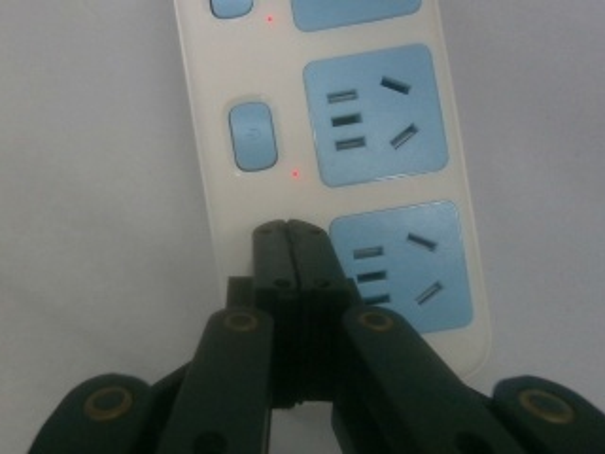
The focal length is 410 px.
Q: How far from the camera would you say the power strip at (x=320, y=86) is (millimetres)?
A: 110
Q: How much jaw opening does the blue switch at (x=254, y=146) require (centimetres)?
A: 1
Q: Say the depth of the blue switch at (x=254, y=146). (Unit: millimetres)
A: 111
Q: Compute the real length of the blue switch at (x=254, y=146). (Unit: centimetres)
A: 2
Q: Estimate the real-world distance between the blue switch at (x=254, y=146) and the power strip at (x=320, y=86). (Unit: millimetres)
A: 24
